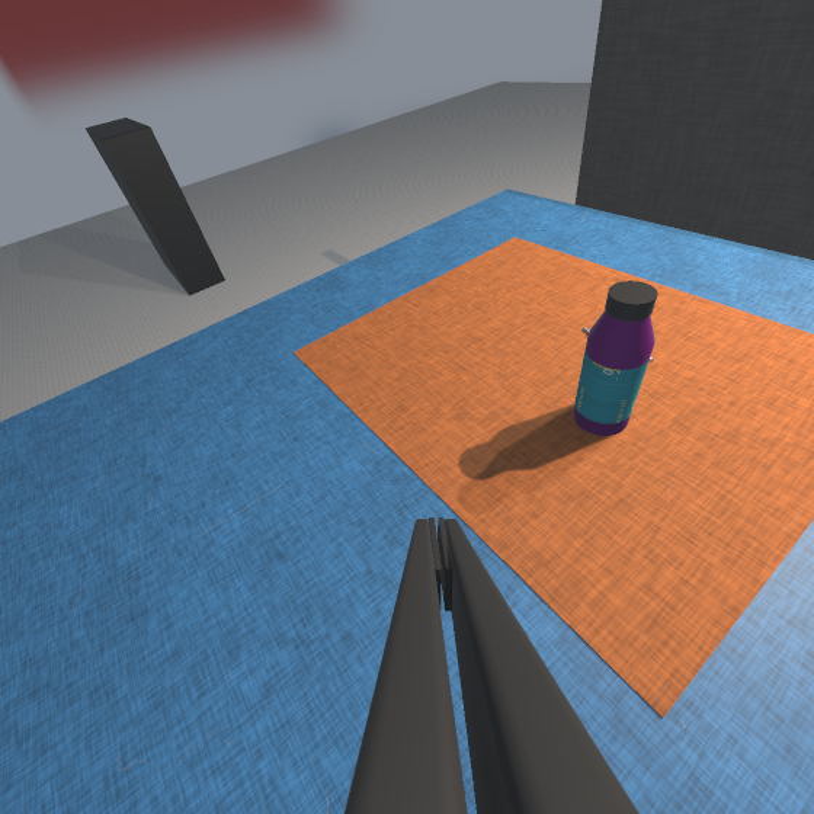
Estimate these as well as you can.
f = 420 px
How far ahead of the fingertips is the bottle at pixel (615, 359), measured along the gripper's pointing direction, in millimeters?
168 mm
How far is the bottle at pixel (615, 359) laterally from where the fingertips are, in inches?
5 in to the right
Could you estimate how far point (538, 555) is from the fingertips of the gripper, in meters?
0.18 m
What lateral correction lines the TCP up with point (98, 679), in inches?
8 in to the left
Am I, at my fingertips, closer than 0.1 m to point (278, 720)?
No
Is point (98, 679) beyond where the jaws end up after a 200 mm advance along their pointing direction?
No
